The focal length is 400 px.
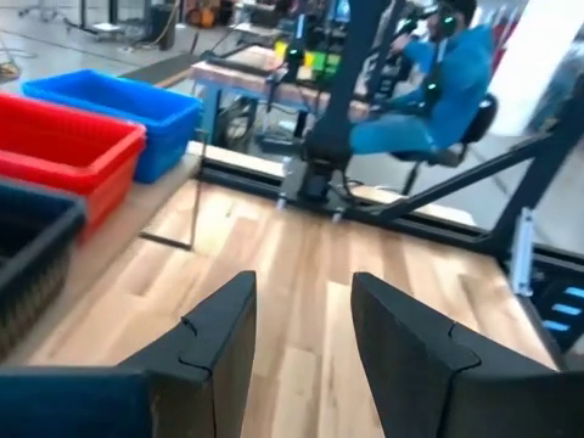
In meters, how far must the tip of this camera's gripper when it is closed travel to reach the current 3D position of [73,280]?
0.226

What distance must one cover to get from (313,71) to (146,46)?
3.965m

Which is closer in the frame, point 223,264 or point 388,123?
point 223,264

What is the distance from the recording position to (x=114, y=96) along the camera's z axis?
1.510 feet

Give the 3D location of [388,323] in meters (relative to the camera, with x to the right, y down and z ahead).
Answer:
(0.020, 0.021, 0.080)

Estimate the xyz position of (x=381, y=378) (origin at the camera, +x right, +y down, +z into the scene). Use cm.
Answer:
(1.9, 3.4, 8.5)

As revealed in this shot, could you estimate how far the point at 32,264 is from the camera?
19.4 cm

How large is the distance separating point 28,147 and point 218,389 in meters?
0.393

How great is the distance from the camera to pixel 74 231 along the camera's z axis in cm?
23.3

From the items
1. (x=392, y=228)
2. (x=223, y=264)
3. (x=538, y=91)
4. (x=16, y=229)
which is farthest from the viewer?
(x=538, y=91)

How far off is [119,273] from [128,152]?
9.16 inches

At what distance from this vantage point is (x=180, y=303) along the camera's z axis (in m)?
0.475

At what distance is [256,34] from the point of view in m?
2.362

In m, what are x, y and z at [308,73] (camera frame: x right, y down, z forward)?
(0.077, -0.695, 1.894)

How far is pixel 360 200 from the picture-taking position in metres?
0.776

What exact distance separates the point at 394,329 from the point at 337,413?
0.366 meters

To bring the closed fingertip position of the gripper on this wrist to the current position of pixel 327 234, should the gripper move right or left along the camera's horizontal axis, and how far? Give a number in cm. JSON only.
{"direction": "right", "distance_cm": 5.7}

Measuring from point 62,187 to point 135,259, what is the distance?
0.915 ft

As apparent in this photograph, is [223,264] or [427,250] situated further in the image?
[427,250]

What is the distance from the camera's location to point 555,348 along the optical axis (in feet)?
1.875

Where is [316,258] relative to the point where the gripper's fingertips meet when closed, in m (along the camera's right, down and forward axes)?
(0.033, 0.043, 0.517)

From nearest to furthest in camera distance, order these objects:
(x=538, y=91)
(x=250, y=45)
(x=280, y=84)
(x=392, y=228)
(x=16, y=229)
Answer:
(x=16, y=229)
(x=392, y=228)
(x=280, y=84)
(x=250, y=45)
(x=538, y=91)

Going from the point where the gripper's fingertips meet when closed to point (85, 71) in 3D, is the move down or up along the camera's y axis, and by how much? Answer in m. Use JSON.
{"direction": "up", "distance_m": 0.193}

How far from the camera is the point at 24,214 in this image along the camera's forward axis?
0.789 ft

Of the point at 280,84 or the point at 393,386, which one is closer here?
the point at 393,386

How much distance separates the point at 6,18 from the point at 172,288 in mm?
5571

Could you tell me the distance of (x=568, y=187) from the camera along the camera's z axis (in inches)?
151.97
